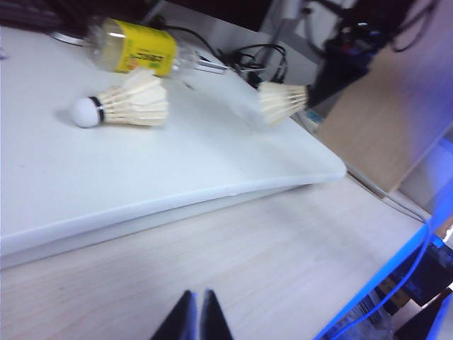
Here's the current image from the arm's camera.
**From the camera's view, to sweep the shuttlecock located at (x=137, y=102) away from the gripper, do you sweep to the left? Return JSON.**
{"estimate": "yes"}

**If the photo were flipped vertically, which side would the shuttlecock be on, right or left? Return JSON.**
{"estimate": "left"}

